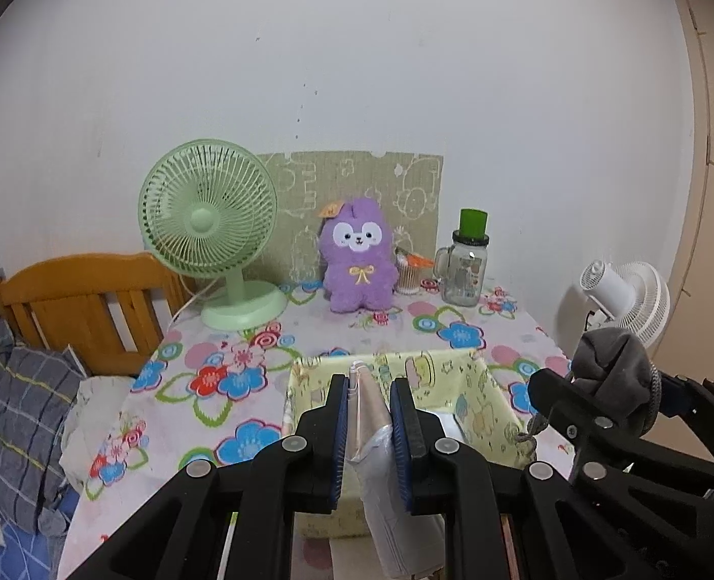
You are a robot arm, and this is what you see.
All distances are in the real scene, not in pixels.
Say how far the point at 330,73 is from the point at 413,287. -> 18.7 in.
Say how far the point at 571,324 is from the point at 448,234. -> 22.3 in.
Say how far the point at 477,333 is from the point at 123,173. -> 32.1 in.
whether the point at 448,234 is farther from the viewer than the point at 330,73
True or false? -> True.
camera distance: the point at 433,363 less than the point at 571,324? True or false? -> True.
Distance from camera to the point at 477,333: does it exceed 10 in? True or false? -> True.
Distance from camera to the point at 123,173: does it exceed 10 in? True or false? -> True.
